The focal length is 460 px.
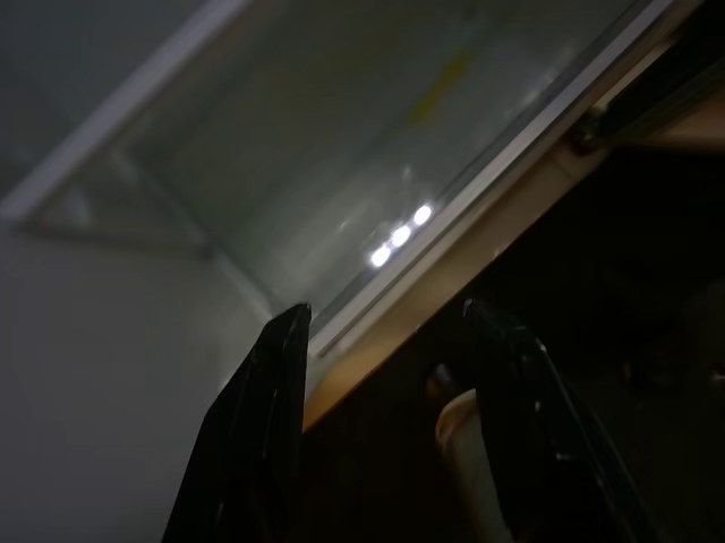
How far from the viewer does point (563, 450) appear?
0.065 m

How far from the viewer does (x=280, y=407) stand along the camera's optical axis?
0.076 m

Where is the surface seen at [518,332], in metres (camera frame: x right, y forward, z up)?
(0.028, 0.086, -0.011)

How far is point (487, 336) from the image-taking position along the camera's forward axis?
9.2 centimetres

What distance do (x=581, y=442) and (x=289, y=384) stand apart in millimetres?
48

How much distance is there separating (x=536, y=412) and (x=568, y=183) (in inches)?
30.76

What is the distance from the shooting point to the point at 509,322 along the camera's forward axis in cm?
9.0

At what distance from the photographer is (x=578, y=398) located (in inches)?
2.94

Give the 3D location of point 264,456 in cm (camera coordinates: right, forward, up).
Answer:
(-1.5, 6.7, -2.7)

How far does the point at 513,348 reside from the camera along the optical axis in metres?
0.082

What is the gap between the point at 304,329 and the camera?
0.101m

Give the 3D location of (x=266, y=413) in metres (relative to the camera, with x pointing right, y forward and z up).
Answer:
(-0.016, 0.073, -0.023)

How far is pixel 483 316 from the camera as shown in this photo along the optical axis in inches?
3.76

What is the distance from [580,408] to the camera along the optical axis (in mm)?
72
